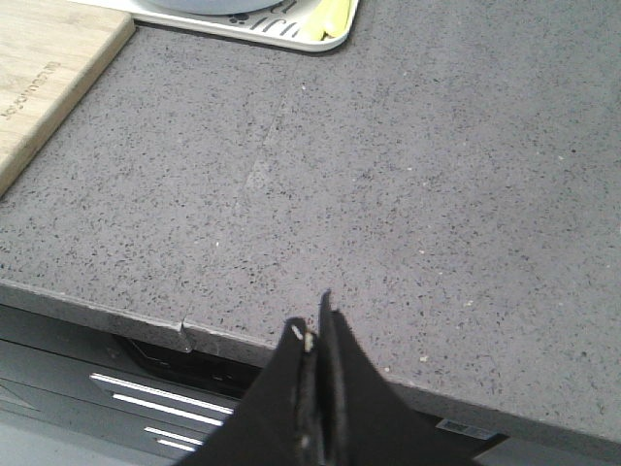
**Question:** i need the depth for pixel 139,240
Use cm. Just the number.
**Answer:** 32

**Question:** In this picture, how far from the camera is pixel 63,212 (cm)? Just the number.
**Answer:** 33

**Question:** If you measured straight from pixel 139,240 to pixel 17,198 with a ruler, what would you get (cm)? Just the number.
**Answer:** 10

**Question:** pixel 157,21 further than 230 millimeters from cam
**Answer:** Yes.

